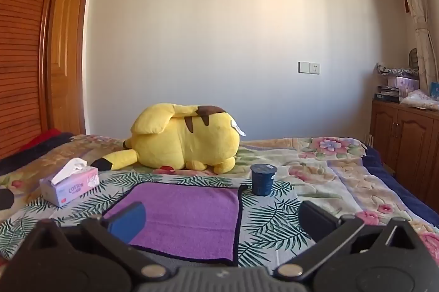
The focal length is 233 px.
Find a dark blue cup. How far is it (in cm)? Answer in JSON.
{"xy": [263, 179], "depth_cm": 55.9}
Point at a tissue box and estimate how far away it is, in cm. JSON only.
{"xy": [68, 186], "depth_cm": 47.5}
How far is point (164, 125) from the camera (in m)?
0.759
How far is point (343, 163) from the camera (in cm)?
83.3
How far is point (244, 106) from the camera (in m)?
1.761
